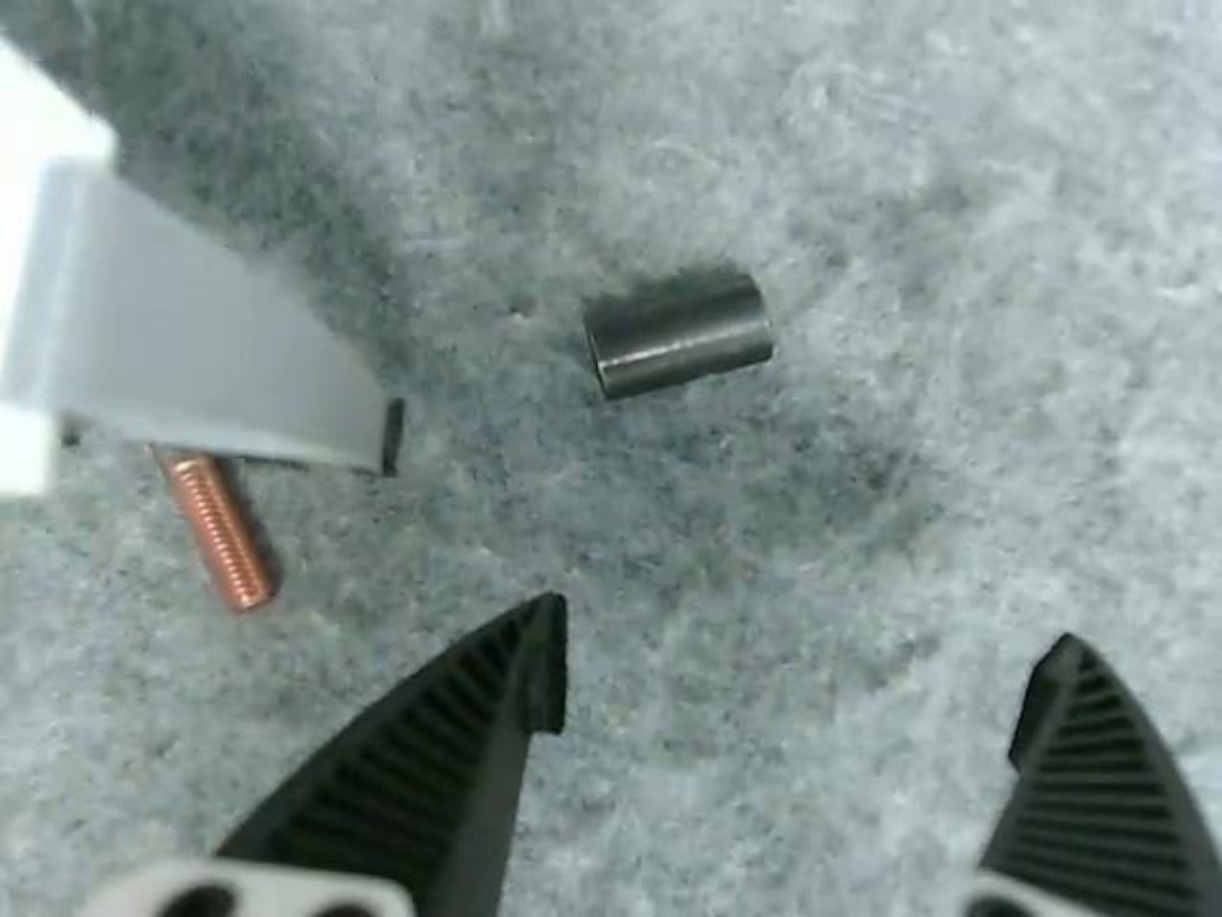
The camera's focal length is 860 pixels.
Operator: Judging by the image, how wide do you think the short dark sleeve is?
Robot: Somewhere near 0.034 metres.
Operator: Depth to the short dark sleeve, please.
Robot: Depth: 0.162 metres.
